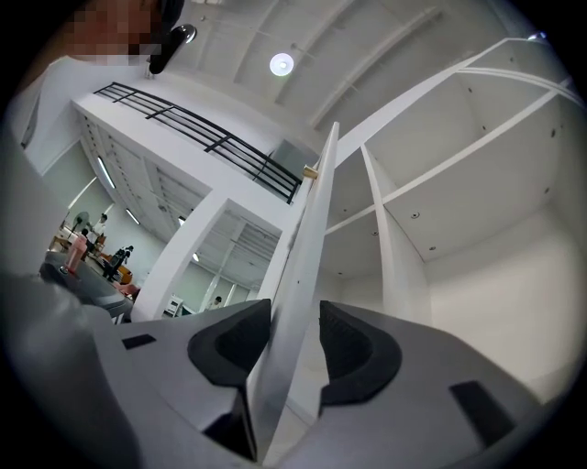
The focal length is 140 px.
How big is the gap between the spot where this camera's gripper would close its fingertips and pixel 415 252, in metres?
0.280

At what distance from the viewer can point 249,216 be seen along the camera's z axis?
169.8 cm

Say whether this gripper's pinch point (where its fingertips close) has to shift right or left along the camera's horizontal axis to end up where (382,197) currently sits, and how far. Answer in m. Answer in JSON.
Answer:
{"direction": "right", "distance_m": 0.158}

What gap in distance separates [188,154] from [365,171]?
2.035 meters

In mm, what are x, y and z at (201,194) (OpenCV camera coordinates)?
(-1517, -617, 1978)

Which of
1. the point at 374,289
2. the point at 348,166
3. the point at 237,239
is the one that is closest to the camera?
the point at 374,289

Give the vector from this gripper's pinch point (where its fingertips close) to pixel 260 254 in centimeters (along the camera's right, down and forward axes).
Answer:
(-75.7, 45.0, 300.5)

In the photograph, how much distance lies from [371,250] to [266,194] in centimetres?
172.3

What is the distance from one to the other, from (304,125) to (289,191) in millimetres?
3069

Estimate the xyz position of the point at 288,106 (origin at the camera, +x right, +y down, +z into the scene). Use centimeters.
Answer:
(-18.1, -395.6, 346.8)

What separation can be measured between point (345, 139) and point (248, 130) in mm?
2510

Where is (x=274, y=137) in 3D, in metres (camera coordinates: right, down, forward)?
(-0.516, -2.503, 3.232)

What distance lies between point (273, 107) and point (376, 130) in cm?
458.9

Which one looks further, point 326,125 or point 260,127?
point 326,125

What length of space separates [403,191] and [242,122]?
13.310 ft

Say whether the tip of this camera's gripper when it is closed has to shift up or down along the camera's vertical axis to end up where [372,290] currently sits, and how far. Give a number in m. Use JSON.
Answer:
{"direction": "down", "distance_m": 0.127}

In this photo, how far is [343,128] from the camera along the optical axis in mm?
3685

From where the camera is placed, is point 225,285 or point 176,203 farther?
point 225,285

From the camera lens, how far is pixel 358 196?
1.795 feet

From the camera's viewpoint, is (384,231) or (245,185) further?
(245,185)

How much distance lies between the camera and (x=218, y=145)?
75.33 inches

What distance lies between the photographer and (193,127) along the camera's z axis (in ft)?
5.947

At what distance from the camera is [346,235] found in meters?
0.286

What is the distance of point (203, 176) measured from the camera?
1420 millimetres

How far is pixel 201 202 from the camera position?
51.76 inches

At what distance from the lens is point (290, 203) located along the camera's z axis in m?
2.259

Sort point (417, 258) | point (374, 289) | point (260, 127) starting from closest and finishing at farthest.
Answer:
point (417, 258) < point (374, 289) < point (260, 127)
